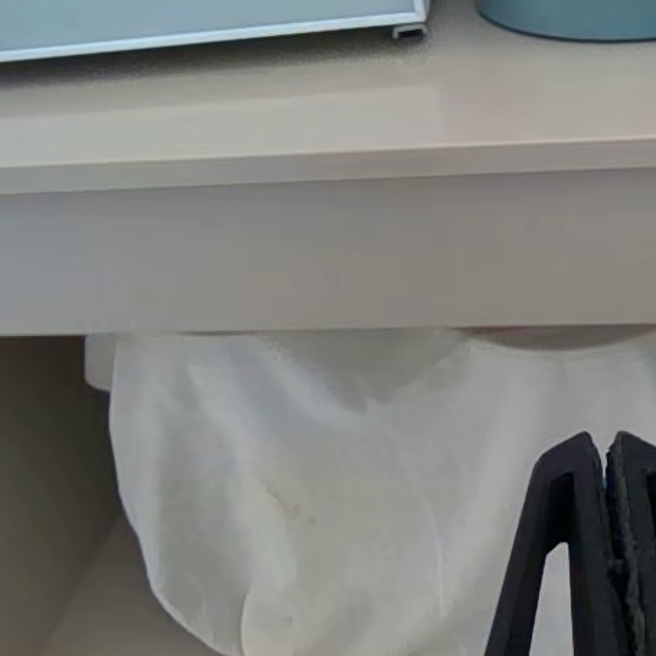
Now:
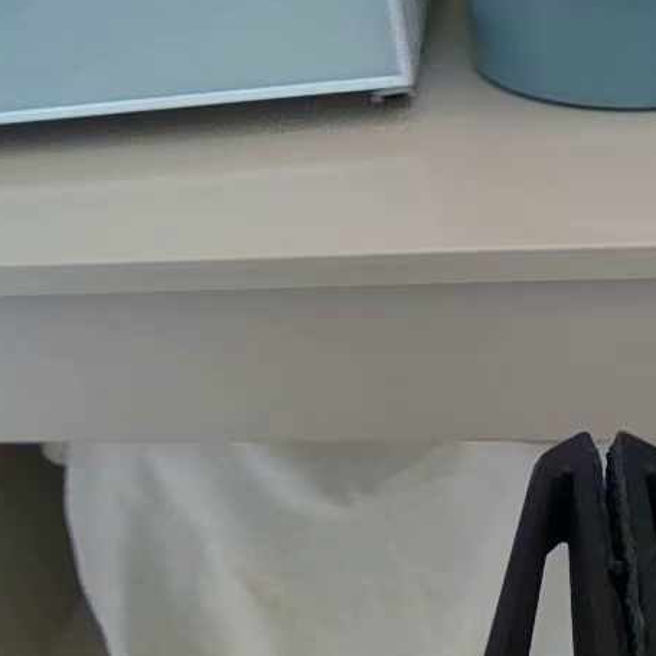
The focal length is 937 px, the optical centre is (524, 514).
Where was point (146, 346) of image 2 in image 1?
[200, 238]
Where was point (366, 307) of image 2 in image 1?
[388, 199]
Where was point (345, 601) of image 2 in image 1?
[360, 508]
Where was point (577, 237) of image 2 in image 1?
[564, 134]
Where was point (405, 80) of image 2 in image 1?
[420, 16]
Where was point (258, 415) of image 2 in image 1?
[293, 303]
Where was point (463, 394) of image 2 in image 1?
[469, 279]
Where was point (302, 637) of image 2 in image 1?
[320, 543]
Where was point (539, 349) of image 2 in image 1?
[534, 236]
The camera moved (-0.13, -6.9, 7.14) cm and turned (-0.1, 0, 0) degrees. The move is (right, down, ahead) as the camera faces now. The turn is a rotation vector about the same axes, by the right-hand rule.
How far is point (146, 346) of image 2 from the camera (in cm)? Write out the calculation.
Same point in image 1: (200, 238)
Lens distortion: small
Corrected for the turn = (200, 238) rotated by (0.1, 0, 0) degrees = (200, 236)
Shift in y = 236 - 346 = -110 px
Pixels from centre = 236 - 514 = -278 px
Depth = (focal length * move down - pixels from centre * move ahead) / shift = (937 * (-6.9) - (-278) * 7.14) / (-110) = (-6465.3 - (-1984.92)) / (-110) = -4480.38 / (-110) = 40.7 cm
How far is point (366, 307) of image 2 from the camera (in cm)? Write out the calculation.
Same point in image 1: (388, 199)
Lens distortion: small
Corrected for the turn = (388, 199) rotated by (0.1, 0, 0) degrees = (388, 197)
Shift in y = 197 - 307 = -110 px
Pixels from centre = 197 - 514 = -317 px
Depth = (focal length * move down - pixels from centre * move ahead) / shift = (937 * (-6.9) - (-317) * 7.14) / (-110) = (-6465.3 - (-2263.38)) / (-110) = -4201.92 / (-110) = 38.2 cm
